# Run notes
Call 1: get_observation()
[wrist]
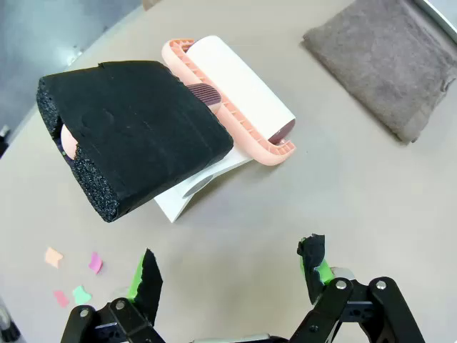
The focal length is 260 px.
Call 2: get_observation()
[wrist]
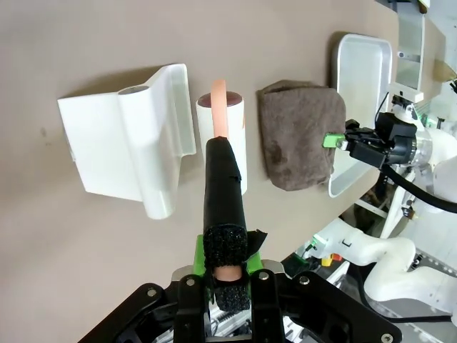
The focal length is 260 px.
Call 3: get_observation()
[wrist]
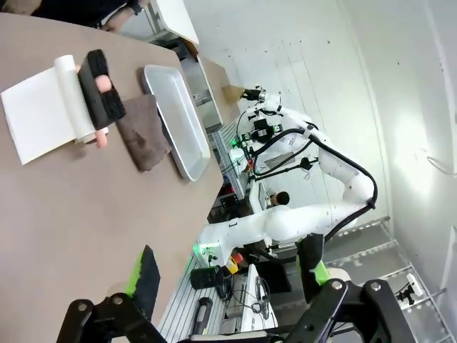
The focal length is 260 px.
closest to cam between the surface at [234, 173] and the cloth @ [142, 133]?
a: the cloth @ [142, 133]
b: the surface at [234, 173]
a: the cloth @ [142, 133]

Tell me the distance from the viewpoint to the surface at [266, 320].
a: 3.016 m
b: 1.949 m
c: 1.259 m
c: 1.259 m

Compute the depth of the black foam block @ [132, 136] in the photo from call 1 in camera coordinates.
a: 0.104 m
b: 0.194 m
a: 0.104 m

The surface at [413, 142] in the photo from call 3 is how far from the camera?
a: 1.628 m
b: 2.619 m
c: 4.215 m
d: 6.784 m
b: 2.619 m

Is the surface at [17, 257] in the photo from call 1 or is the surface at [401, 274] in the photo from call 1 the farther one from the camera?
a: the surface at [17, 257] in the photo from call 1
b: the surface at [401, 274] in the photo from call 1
a: the surface at [17, 257] in the photo from call 1

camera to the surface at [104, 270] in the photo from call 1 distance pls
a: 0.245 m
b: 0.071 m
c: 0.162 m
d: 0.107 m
a: 0.245 m

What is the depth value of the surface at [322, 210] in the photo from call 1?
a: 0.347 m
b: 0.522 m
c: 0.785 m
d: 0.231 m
d: 0.231 m

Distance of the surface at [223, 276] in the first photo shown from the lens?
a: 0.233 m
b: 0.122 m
a: 0.233 m

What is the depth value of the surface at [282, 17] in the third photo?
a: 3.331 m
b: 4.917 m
a: 3.331 m

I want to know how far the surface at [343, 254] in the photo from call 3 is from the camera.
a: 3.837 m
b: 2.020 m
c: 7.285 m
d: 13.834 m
a: 3.837 m

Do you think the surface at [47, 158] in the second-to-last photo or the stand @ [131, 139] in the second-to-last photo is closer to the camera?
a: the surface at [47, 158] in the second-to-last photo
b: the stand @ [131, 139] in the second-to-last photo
b: the stand @ [131, 139] in the second-to-last photo

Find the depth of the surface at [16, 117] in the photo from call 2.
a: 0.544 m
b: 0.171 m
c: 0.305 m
b: 0.171 m

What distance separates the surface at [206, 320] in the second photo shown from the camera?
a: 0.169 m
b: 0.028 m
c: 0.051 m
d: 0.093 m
d: 0.093 m

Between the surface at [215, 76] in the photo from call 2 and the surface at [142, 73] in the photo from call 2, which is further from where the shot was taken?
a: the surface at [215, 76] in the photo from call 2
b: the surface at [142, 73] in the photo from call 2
a: the surface at [215, 76] in the photo from call 2

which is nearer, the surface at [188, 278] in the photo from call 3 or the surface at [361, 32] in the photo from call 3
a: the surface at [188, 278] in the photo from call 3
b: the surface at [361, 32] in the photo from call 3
a: the surface at [188, 278] in the photo from call 3

